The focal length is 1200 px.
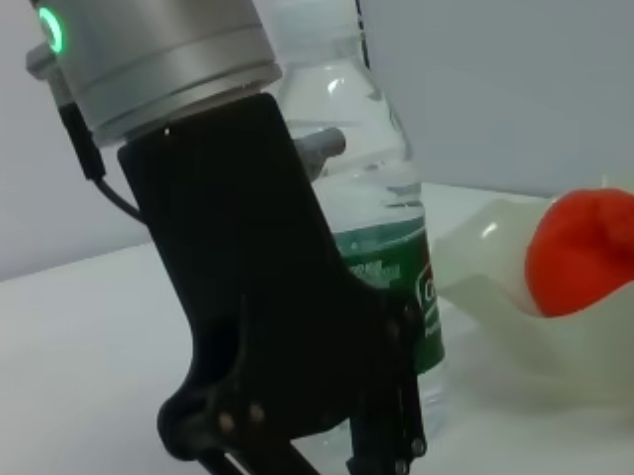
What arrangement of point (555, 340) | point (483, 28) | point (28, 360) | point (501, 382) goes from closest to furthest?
point (555, 340), point (501, 382), point (28, 360), point (483, 28)

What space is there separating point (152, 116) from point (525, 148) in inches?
23.84

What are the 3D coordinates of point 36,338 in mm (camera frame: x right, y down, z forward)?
(-164, 60, 735)

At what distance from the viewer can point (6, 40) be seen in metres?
0.893

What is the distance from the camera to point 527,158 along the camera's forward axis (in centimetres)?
88.4

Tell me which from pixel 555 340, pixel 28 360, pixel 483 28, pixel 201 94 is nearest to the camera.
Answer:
pixel 201 94

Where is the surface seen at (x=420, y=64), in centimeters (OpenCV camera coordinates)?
(8.3, -14.0, 96.9)

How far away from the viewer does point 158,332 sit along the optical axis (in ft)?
2.300

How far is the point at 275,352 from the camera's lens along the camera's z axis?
31.6cm

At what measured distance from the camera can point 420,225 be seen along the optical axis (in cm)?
46.5

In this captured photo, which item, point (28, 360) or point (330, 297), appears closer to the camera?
point (330, 297)

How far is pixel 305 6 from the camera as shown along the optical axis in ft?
1.465

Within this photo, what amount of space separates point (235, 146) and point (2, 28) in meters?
0.626

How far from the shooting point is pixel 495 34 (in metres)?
0.879

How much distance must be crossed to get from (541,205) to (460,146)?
35.6cm

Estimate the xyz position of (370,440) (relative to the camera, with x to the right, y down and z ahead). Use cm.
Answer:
(1.6, 6.0, 35.9)

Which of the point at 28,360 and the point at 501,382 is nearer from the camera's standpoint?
the point at 501,382

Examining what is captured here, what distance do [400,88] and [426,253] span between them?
0.546 metres

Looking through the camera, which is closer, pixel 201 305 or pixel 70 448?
pixel 201 305

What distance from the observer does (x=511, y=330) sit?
1.532 ft

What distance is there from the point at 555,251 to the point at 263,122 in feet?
0.840

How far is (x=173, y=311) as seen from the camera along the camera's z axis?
0.744 metres

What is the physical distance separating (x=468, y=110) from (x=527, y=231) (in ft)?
1.173
